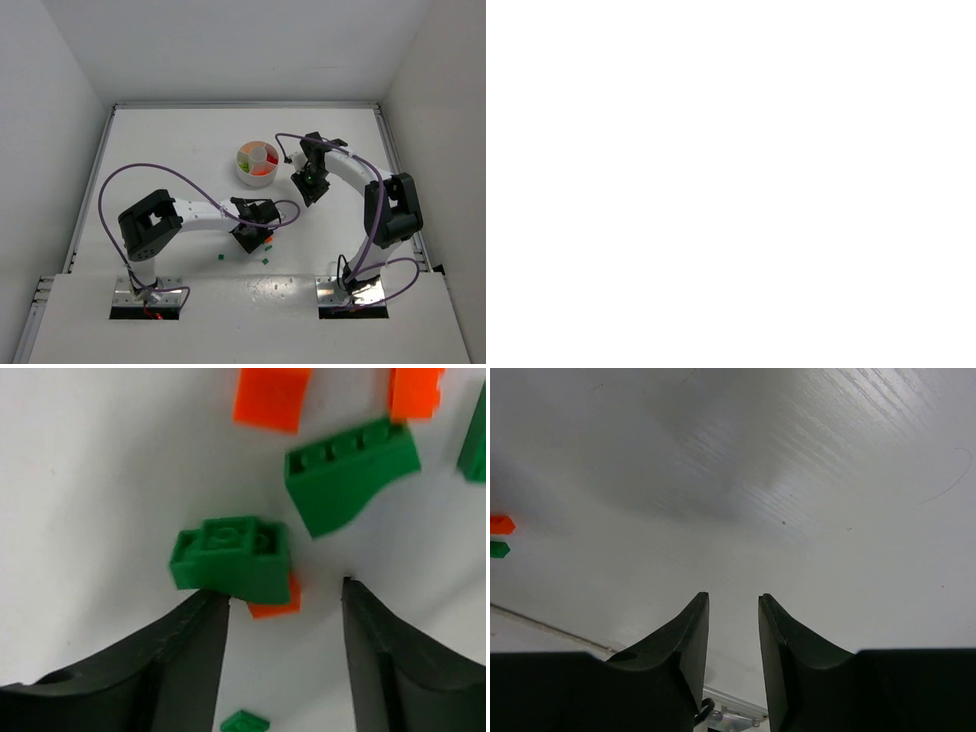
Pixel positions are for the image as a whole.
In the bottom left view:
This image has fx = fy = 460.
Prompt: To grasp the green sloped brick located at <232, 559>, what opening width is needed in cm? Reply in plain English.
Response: Maybe 2.3 centimeters.

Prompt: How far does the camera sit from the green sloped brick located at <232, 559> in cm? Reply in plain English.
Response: Close to 12.4 centimeters.

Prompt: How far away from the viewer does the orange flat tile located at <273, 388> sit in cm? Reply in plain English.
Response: Depth: 10.5 centimeters.

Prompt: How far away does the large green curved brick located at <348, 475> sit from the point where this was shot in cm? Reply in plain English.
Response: Depth: 10.8 centimeters.

